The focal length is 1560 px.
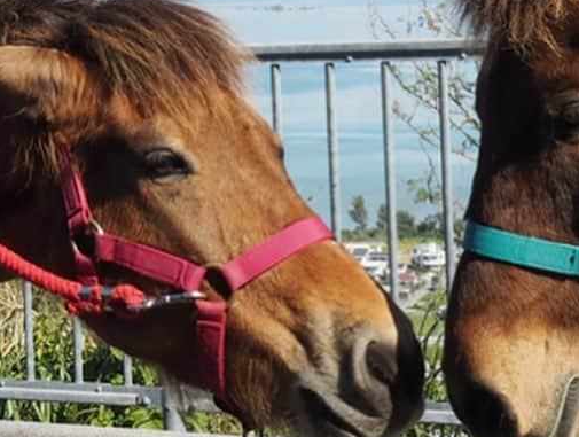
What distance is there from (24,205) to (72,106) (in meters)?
0.27

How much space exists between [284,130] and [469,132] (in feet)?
2.67

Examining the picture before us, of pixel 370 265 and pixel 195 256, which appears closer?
pixel 195 256

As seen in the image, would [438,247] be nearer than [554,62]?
No

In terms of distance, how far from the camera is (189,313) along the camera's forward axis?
3378mm

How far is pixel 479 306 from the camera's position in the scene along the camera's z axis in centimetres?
338

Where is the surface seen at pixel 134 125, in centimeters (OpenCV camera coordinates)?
(-33, -20, 336)

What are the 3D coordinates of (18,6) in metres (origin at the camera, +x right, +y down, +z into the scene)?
(-0.62, -0.49, 3.63)

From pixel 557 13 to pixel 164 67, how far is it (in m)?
0.85

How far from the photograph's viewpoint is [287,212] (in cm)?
339

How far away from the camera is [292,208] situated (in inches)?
134

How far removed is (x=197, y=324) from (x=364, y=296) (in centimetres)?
36

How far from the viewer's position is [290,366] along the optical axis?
333cm

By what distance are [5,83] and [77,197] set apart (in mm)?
286

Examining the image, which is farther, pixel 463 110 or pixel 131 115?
pixel 463 110

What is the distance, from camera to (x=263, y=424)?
11.3 ft

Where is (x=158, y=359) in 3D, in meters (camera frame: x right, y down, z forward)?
(-0.29, 0.32, 3.52)

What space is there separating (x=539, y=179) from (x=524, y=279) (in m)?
0.22

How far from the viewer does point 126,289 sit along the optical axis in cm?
336

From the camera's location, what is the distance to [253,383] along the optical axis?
3.40 meters

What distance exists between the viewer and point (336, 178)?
6597 mm
